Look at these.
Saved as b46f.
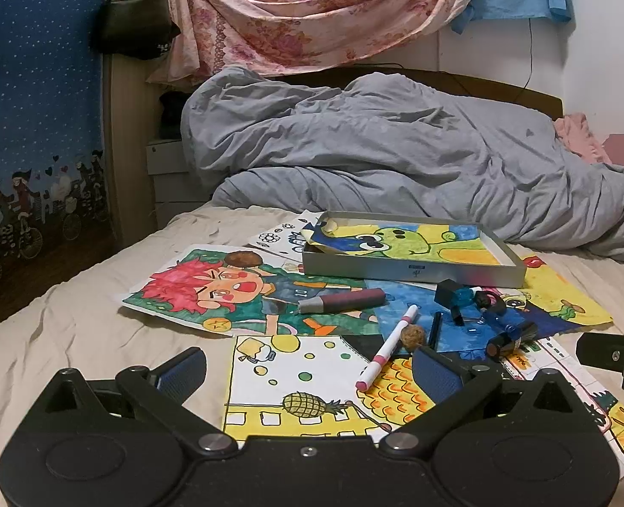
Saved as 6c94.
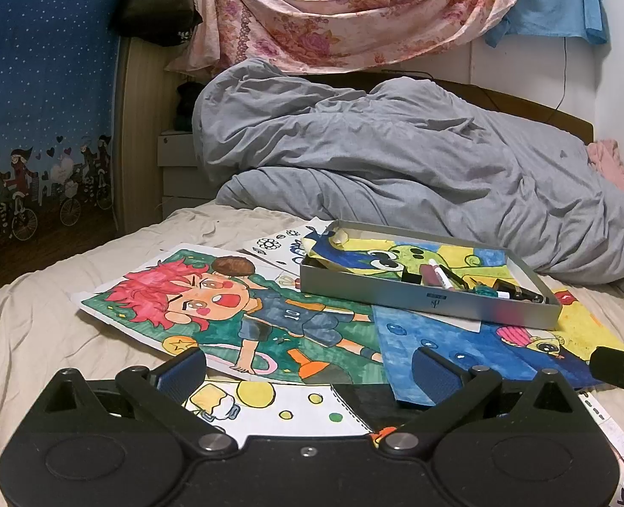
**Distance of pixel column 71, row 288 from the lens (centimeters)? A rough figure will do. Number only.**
33

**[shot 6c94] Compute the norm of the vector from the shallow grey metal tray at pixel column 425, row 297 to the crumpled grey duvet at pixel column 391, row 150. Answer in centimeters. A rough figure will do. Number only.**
41

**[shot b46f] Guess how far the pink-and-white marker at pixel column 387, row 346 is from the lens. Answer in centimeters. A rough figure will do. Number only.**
30

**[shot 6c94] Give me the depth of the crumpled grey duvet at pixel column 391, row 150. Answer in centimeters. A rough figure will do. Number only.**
66

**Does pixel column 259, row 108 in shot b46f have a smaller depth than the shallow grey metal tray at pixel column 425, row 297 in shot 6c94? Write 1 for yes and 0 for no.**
0

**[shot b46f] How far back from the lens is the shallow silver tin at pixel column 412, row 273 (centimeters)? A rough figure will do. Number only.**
45

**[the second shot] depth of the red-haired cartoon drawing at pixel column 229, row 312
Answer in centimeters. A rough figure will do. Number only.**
34

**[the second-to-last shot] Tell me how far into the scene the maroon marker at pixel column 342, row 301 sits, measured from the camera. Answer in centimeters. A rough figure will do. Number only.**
39

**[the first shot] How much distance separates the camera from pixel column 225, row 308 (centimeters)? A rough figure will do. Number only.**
38

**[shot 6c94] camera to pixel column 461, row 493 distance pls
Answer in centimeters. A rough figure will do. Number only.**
4

